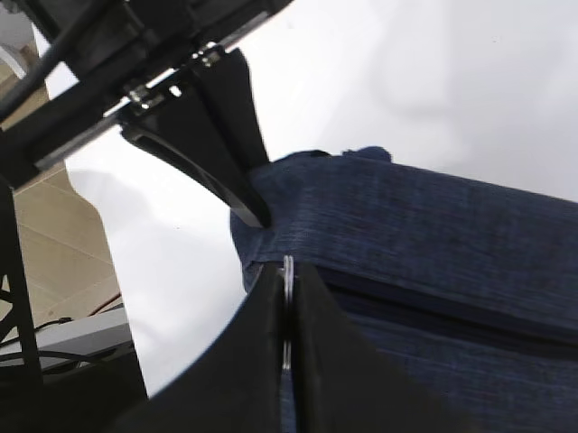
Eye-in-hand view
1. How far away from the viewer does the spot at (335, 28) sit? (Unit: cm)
roughly 46.2 centimeters
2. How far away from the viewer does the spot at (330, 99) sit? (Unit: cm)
roughly 44.1 centimeters
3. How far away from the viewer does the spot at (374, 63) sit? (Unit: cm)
roughly 43.9 centimeters
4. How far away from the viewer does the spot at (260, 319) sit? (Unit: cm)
roughly 8.7 centimeters
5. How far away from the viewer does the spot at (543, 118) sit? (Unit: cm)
roughly 38.2 centimeters
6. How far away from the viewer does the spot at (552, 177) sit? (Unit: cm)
roughly 36.7 centimeters
